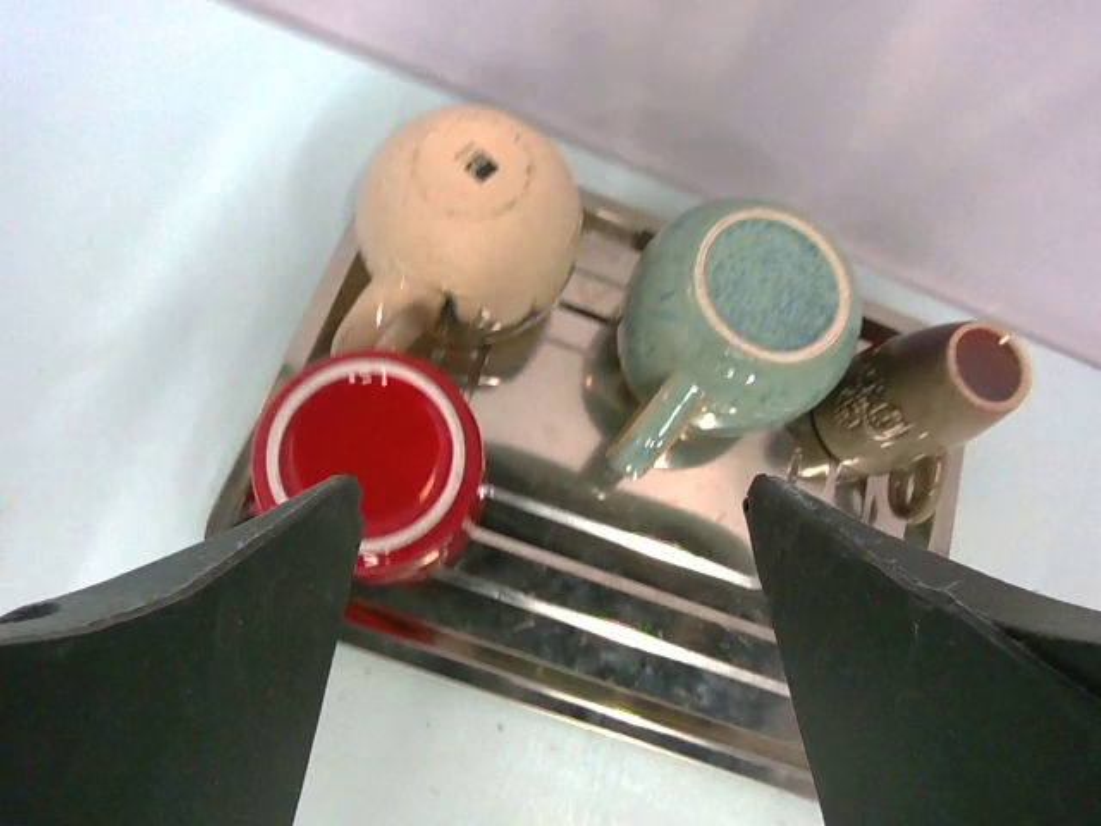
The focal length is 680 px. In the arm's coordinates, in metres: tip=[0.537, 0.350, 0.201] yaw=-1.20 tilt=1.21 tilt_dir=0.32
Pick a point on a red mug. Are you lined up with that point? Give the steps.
Red mug: at (375, 417)
Spot straight below the gripper: (505, 569)
Offset right in the picture ≈ -0.053 m
Offset up in the picture ≈ 0.045 m
Picture right, in the arm's axes = (cos(yaw), sin(yaw)) = (cos(-1.20), sin(-1.20)) = (0.362, -0.932)
Picture up, in the arm's axes = (-sin(yaw), cos(yaw)) = (0.932, 0.362)
Move = offset right × picture right + offset up × picture up = -0.053 × (0.362, -0.932) + 0.045 × (0.932, 0.362) = (0.023, 0.066) m
New position = tip + move = (0.537, 0.350) + (0.023, 0.066) = (0.560, 0.416) m
Distance to move = √(0.023² + 0.066²) = 0.070 m
Lined up (within 0.02 m)? 0.070 ≥ 0.02, so no
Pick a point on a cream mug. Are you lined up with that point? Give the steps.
Cream mug: at (468, 210)
Spot straight below the gripper: (505, 569)
Offset right in the picture ≈ -0.023 m
Offset up in the picture ≈ 0.130 m
Picture right, in the arm's axes = (cos(yaw), sin(yaw)) = (cos(-1.20), sin(-1.20)) = (0.362, -0.932)
Picture up, in the arm's axes = (-sin(yaw), cos(yaw)) = (0.932, 0.362)
Move = offset right × picture right + offset up × picture up = -0.023 × (0.362, -0.932) + 0.130 × (0.932, 0.362) = (0.113, 0.068) m
New position = tip + move = (0.537, 0.350) + (0.113, 0.068) = (0.650, 0.418) m
Distance to move = √(0.113² + 0.068²) = 0.132 m
Lined up (within 0.02 m)? 0.132 ≥ 0.02, so no
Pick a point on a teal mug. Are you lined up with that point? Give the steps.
Teal mug: at (740, 327)
Spot straight below the gripper: (505, 569)
Offset right in the picture ≈ 0.090 m
Offset up in the picture ≈ 0.092 m
Picture right, in the arm's axes = (cos(yaw), sin(yaw)) = (cos(-1.20), sin(-1.20)) = (0.362, -0.932)
Picture up, in the arm's axes = (-sin(yaw), cos(yaw)) = (0.932, 0.362)
Move = offset right × picture right + offset up × picture up = 0.090 × (0.362, -0.932) + 0.092 × (0.932, 0.362) = (0.118, -0.051) m
New position = tip + move = (0.537, 0.350) + (0.118, -0.051) = (0.655, 0.299) m
Distance to move = √(0.118² + (-0.051)²) = 0.129 m
Lined up (within 0.02 m)? 0.129 ≥ 0.02, so no
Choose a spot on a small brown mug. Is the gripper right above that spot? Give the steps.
Small brown mug: at (919, 394)
Spot straight below the gripper: (505, 569)
Offset right in the picture ≈ 0.179 m
Offset up in the picture ≈ 0.072 m
Picture right, in the arm's axes = (cos(yaw), sin(yaw)) = (cos(-1.20), sin(-1.20)) = (0.362, -0.932)
Picture up, in the arm's axes = (-sin(yaw), cos(yaw)) = (0.932, 0.362)
Move = offset right × picture right + offset up × picture up = 0.179 × (0.362, -0.932) + 0.072 × (0.932, 0.362) = (0.132, -0.141) m
New position = tip + move = (0.537, 0.350) + (0.132, -0.141) = (0.669, 0.209) m
Distance to move = √(0.132² + (-0.141)²) = 0.193 m
Lined up (within 0.02 m)? 0.193 ≥ 0.02, so no
